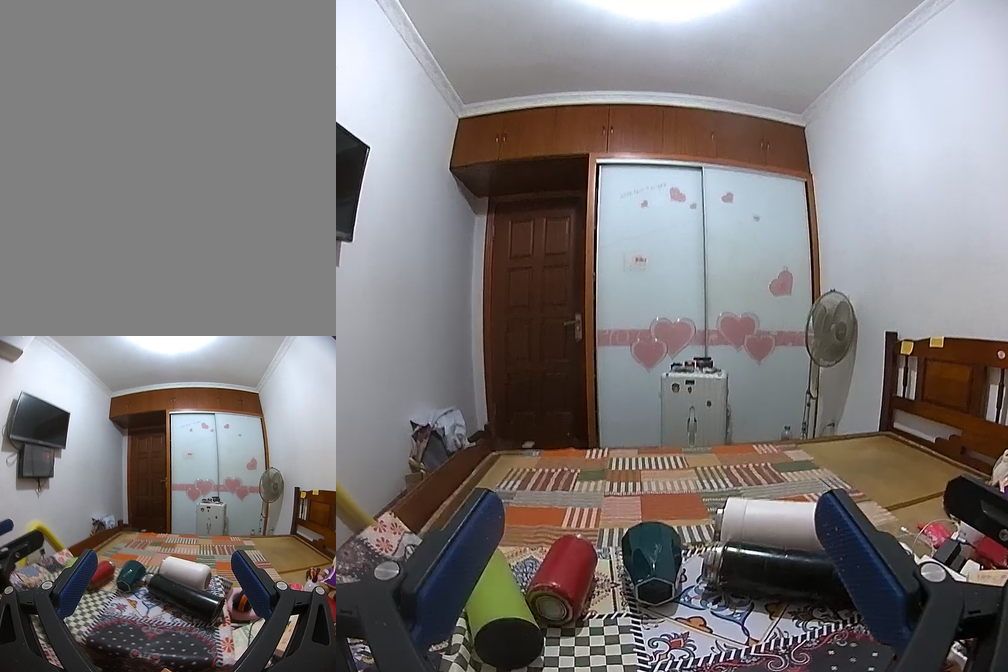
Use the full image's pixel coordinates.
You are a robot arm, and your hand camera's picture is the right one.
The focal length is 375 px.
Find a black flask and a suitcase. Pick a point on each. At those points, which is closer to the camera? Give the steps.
Black flask: pixel (775, 569), depth ≈ 34.6 cm
Suitcase: pixel (694, 406), depth ≈ 201.4 cm
Comparison: 34.6 < 201.4
Answer: black flask
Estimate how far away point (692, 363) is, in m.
2.16
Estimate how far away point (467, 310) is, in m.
2.64
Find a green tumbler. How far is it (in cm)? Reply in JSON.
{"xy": [502, 613], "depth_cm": 25.8}
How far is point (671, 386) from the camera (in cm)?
202.0
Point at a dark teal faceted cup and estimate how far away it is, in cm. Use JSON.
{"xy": [653, 561], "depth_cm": 37.0}
